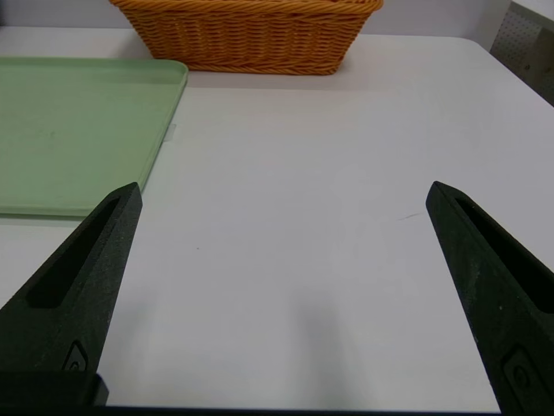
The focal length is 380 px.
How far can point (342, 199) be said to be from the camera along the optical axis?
0.283 metres

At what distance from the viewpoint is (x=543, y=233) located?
0.878 ft

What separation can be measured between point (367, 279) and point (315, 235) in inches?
1.78

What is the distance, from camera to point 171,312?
8.02 inches

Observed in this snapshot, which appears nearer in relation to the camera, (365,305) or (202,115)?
(365,305)

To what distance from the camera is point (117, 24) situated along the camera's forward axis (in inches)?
21.89

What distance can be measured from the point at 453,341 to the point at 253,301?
108 millimetres

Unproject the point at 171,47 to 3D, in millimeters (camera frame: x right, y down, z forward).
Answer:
(-123, -185, 424)

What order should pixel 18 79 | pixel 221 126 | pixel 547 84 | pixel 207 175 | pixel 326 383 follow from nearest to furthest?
pixel 326 383 < pixel 207 175 < pixel 221 126 < pixel 18 79 < pixel 547 84

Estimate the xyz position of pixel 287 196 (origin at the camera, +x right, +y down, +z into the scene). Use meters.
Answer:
(0.007, -0.008, 0.282)

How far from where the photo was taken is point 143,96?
38.3 cm

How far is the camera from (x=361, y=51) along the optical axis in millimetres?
512

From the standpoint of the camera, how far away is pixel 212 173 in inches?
11.71

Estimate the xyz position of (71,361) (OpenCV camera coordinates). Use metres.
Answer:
(-0.039, 0.029, 0.068)

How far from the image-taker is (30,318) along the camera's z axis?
65mm

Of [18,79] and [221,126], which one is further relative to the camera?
[18,79]

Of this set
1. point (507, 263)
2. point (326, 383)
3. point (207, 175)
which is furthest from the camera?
point (207, 175)

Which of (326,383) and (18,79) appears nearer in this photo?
(326,383)

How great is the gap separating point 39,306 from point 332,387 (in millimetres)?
147

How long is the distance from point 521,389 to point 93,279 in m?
0.090

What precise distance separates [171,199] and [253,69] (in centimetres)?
23.6

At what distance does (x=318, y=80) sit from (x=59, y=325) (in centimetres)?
42.1

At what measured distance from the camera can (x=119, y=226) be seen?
97 millimetres
